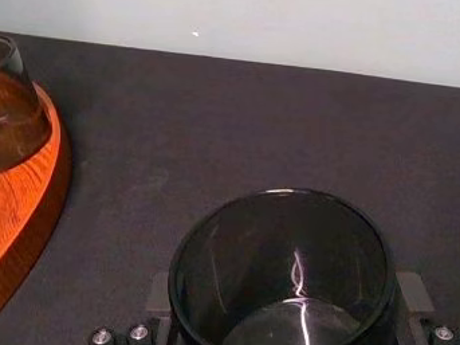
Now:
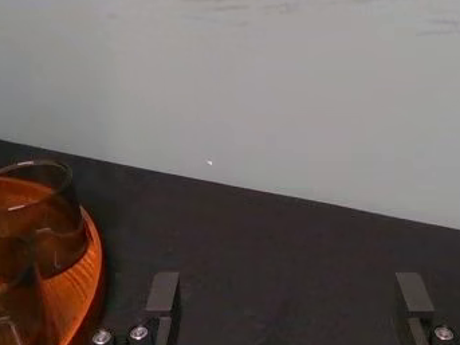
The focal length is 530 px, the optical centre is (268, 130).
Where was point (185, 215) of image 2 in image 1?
[166, 94]
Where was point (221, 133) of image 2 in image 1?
out of view
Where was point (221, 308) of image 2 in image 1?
[204, 195]
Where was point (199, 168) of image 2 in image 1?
[183, 42]
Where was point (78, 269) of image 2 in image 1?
[37, 158]
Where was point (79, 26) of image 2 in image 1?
out of view
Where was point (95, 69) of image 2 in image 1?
out of view
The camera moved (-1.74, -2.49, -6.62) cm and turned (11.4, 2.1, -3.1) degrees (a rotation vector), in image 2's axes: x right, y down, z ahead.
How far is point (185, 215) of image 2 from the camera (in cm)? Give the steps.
Match in image 1: (166, 94)
Lens distortion: small
With the camera's turn undone = (166, 94) rotated by (-11.4, -2.1, 3.1) degrees = (144, 194)
Parallax in x = 144 − 185 = -41 px
Pixels from centre = 144 − 268 = -124 px
Depth = (focal length × move right − pixels from centre × move ahead) ÷ parallax = (530 × (-1.74) − (-124) × (-6.62)) ÷ (-41) = (-922.2 − 820.88) ÷ (-41) = -1743.08 ÷ (-41) = 42.5 cm
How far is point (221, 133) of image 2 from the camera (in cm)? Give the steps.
Match in image 1: out of view, so can't triangulate
Estimated depth ≈ 46.1 cm
